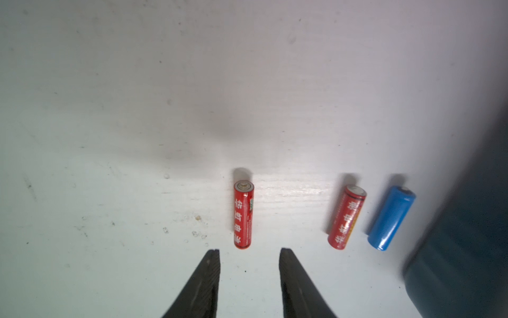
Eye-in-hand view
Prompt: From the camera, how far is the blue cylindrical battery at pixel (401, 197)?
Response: Depth: 0.121 meters.

